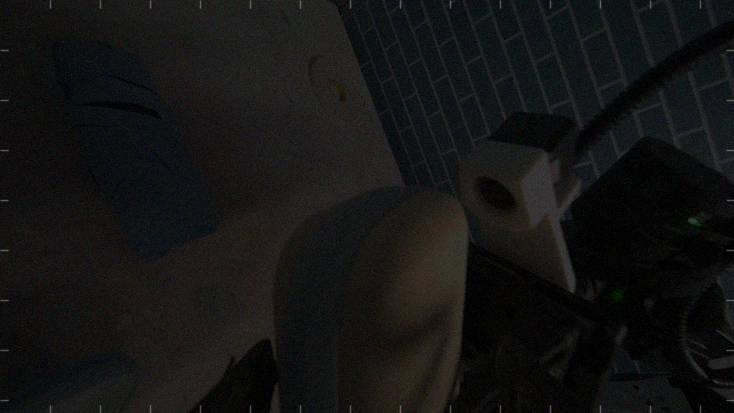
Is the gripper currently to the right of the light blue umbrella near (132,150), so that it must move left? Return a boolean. True
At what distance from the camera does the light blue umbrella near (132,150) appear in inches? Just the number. 8.1
